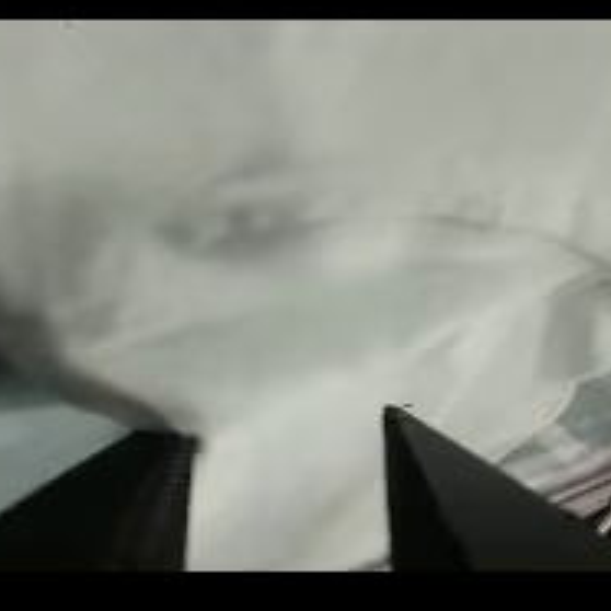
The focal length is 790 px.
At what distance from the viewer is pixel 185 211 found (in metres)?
0.139

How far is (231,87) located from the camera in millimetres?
126

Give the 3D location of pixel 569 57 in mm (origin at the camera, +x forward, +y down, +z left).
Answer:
(171, -54, -57)

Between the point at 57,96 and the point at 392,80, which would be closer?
the point at 57,96

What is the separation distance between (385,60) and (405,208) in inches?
1.65

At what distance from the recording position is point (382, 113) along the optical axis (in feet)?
0.490

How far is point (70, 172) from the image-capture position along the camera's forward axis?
0.120 metres

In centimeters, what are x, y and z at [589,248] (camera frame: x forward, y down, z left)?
(24.4, -1.8, -8.8)

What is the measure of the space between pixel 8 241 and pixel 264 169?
46mm

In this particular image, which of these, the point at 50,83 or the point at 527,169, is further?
the point at 527,169

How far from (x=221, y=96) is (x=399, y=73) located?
37 millimetres

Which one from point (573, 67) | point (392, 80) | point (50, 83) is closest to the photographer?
point (50, 83)

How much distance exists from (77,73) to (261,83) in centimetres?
3.1

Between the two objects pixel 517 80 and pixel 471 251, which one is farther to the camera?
pixel 471 251

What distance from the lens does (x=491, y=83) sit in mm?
162

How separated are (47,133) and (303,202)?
55mm

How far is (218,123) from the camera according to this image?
12.9cm

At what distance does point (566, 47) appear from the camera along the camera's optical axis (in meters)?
0.169

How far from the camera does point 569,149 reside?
197 mm

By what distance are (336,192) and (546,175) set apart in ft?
0.227

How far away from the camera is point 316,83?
0.135 m

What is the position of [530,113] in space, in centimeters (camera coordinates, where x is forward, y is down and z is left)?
(17.7, -4.3, -5.0)

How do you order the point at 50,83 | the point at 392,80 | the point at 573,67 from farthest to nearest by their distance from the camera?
the point at 573,67, the point at 392,80, the point at 50,83
